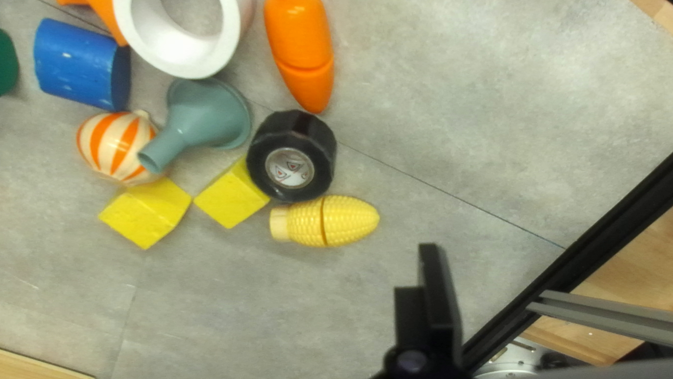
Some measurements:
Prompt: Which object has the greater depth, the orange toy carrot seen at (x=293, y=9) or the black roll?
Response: black roll

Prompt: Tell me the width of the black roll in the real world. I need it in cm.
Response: 5.4

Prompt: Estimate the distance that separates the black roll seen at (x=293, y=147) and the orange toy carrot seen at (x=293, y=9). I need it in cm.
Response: 8.2

